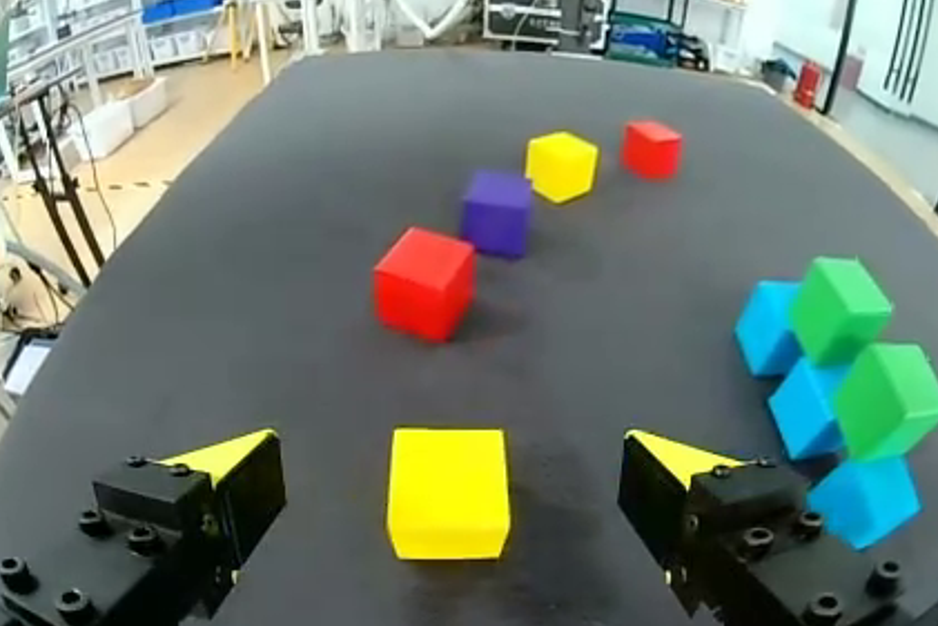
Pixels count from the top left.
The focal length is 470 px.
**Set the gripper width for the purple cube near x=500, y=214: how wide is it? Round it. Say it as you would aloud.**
three centimetres

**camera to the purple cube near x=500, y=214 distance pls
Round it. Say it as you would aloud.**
twenty-two centimetres

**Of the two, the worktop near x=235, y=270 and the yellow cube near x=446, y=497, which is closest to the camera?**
the yellow cube

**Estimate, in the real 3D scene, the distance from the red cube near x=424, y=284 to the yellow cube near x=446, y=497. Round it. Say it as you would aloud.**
eight centimetres

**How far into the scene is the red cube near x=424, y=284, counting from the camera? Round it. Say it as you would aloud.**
seventeen centimetres

